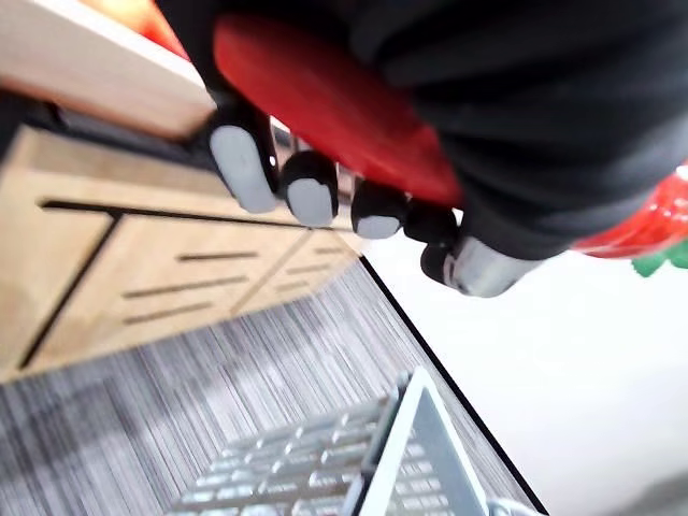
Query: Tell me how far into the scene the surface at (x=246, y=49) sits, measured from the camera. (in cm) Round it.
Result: around 7 cm
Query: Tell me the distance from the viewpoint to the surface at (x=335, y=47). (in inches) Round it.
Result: around 3 in
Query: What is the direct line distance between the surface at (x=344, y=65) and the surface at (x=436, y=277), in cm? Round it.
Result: around 8 cm
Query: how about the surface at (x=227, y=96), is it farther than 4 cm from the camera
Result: yes
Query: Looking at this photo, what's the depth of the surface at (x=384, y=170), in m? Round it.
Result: around 0.09 m
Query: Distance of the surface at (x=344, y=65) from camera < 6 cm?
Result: no
